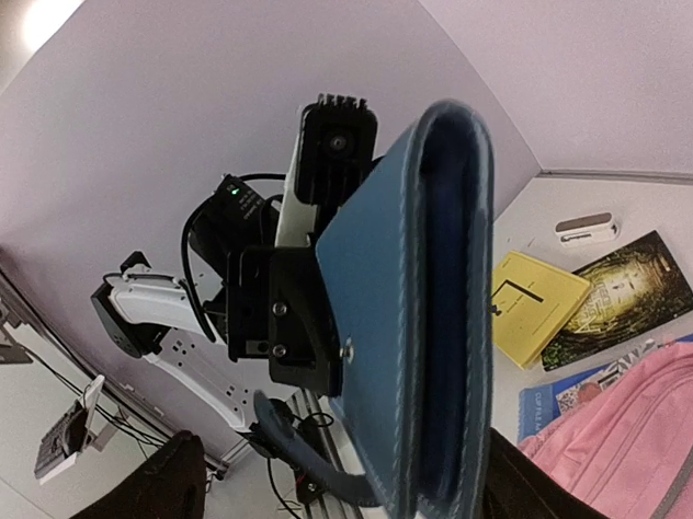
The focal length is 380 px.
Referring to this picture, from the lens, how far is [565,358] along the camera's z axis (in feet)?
1.331

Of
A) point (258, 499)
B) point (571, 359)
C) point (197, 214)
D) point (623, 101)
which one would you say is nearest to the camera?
point (197, 214)

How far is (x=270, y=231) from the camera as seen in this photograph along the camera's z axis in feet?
0.863

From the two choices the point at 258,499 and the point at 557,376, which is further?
the point at 258,499

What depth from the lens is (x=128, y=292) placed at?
15.03 inches

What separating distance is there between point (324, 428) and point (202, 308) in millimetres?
436

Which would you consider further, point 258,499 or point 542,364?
point 258,499

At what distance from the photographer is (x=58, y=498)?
98.2 cm

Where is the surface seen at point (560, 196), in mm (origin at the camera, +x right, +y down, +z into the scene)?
(431, -127, 671)

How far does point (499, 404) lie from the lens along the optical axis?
442mm

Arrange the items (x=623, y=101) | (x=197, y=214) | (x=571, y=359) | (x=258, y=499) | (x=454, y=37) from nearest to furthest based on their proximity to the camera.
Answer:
(x=197, y=214) < (x=571, y=359) < (x=623, y=101) < (x=258, y=499) < (x=454, y=37)

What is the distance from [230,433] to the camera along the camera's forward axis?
2.506ft

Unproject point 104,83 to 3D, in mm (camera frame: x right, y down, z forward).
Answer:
(-459, -337, 564)

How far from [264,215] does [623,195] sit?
601 mm

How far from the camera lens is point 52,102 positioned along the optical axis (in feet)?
1.771

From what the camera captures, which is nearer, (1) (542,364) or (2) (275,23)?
(1) (542,364)

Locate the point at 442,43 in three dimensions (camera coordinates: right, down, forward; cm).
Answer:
(21.1, -47.2, 71.6)

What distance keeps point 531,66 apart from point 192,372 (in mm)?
787

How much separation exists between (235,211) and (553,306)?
1.386ft

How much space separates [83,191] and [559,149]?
3.231 ft

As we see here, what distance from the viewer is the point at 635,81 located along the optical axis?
42.6 cm

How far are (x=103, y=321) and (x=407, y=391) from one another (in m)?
0.489

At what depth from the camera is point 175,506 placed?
0.236 ft
